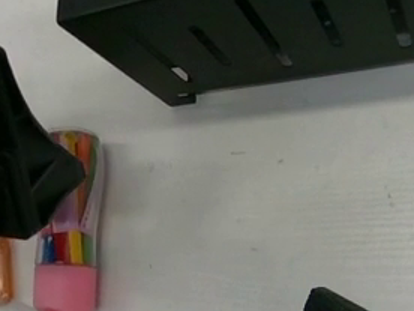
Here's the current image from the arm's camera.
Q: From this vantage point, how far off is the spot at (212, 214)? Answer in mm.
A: 383
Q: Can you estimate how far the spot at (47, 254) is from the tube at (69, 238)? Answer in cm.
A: 1.9
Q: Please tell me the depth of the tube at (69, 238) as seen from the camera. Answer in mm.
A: 382
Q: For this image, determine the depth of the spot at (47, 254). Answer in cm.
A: 38.0
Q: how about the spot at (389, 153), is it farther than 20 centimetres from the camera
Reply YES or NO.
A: YES.
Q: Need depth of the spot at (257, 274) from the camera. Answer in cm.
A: 36.0
